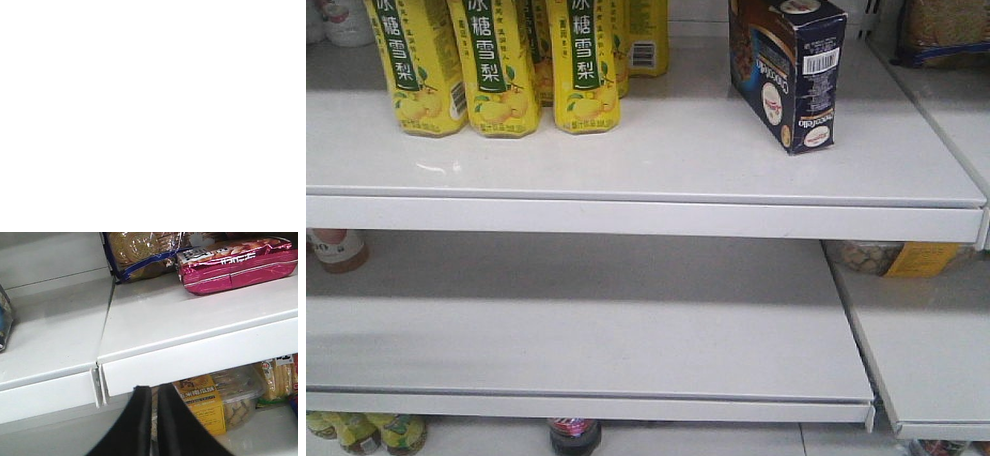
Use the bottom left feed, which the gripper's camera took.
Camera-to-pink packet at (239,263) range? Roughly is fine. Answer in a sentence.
Along the camera's viewing axis, the pink packet at (239,263) is 13 inches out.

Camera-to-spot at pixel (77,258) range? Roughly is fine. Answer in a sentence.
Along the camera's viewing axis, the spot at pixel (77,258) is 23 inches out.

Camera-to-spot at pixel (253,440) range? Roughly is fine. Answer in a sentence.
Along the camera's viewing axis, the spot at pixel (253,440) is 22 inches out.

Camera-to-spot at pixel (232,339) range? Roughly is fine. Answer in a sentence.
Along the camera's viewing axis, the spot at pixel (232,339) is 10 inches out.

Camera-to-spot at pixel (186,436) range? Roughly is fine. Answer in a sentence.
Along the camera's viewing axis, the spot at pixel (186,436) is 3 inches out.

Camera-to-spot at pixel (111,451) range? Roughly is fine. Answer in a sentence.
Along the camera's viewing axis, the spot at pixel (111,451) is 3 inches out.

